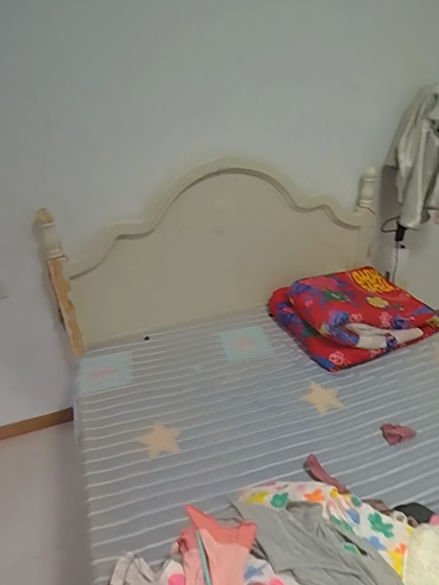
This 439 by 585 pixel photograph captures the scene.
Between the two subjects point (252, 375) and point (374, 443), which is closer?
point (374, 443)

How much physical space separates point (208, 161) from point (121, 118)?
1.936ft

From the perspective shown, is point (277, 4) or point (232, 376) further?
point (232, 376)

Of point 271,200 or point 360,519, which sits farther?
point 271,200

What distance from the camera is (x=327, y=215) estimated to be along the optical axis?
6.429 ft

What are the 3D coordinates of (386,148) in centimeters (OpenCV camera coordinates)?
(83.5, -72.1, 197.1)

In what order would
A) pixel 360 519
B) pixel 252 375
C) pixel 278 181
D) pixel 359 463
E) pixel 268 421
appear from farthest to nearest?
pixel 278 181 → pixel 252 375 → pixel 268 421 → pixel 359 463 → pixel 360 519

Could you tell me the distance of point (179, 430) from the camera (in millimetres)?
1391

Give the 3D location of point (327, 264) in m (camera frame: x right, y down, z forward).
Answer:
(0.578, -0.151, 2.105)

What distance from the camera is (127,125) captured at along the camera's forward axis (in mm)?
1087

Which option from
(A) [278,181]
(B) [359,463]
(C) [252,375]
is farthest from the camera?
(A) [278,181]

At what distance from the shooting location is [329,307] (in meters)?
1.64

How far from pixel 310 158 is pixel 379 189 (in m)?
0.46

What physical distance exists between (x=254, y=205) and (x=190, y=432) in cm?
102.5

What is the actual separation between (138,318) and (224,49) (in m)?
1.18

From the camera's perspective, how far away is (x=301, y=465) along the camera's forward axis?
48.64 inches

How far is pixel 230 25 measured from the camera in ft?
3.58

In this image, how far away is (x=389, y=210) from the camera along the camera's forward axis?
2049mm

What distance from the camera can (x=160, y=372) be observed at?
1.66 m

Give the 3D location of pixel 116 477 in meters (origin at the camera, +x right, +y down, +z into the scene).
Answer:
(-0.317, 0.567, 1.211)

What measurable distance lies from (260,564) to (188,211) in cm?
132.9

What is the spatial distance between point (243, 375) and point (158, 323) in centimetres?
53.9

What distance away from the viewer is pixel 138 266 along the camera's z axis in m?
1.76
